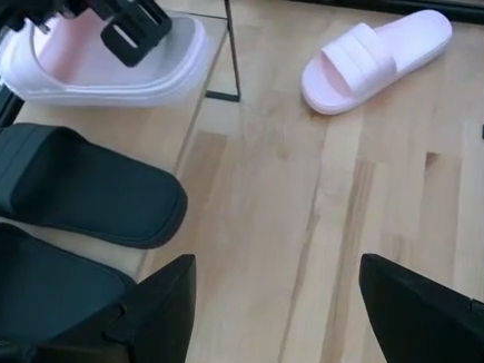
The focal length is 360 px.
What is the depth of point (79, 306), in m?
0.287
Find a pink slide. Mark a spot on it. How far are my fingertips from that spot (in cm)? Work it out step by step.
Where the fingertips would meet: pixel (278, 267), depth ≈ 11.0 cm
Pink slide: pixel (365, 60), depth ≈ 50.1 cm
Ahead = object depth − fingertip depth = 50.1 − 11.0 = 39.1 cm
Right of the fingertips ≈ 15.8 cm
Down from the fingertips ≈ -22.0 cm
Straight-line distance = √(ahead² + right² + down²) = √(39.1² + 15.8² + (-22.0)²) = 47.6 cm
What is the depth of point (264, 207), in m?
0.497
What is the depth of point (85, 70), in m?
0.341
